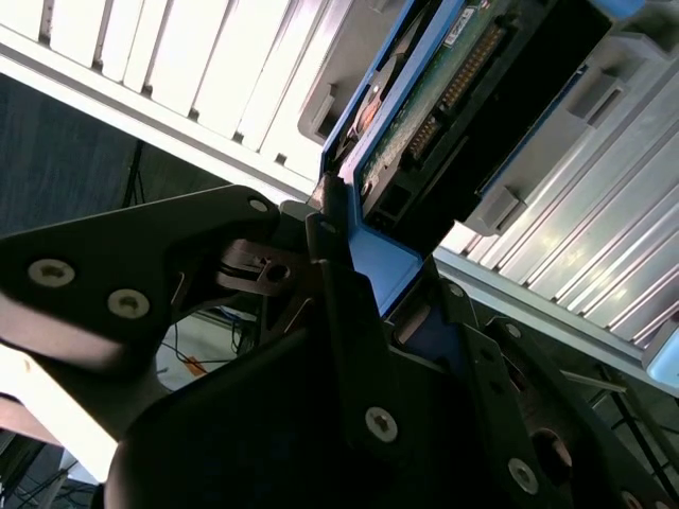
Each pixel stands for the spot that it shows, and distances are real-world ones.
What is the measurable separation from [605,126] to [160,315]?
39.0cm

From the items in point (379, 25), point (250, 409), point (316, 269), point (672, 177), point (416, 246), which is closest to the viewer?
point (250, 409)

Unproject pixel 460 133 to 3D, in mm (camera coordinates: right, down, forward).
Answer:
(33, -32, 113)

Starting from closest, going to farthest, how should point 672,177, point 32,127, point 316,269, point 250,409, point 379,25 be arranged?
point 250,409
point 316,269
point 379,25
point 672,177
point 32,127

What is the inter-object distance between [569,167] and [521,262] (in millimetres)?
101

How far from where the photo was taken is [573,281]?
1.406 feet

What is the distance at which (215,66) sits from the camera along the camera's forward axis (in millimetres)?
326

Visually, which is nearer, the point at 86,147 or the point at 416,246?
the point at 416,246

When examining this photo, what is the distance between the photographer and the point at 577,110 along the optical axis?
32.4cm

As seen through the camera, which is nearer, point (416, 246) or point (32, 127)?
point (416, 246)

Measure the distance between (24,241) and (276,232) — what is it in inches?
2.21

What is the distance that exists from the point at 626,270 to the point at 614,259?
0.073 feet

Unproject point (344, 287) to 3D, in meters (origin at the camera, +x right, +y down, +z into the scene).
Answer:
(0.001, 0.008, 0.091)

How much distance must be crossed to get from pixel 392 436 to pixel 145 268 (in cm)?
5.2

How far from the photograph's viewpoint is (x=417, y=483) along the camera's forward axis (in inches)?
2.62

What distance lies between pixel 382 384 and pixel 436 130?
73 millimetres

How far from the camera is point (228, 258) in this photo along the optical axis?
10.5 centimetres

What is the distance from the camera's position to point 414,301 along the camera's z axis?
13.3 centimetres

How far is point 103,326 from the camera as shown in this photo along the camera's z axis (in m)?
0.064

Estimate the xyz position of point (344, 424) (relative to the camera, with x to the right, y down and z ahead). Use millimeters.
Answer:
(1, 26, 63)

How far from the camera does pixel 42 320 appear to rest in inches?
2.44

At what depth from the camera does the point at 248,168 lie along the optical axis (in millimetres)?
373

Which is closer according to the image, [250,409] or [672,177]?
[250,409]
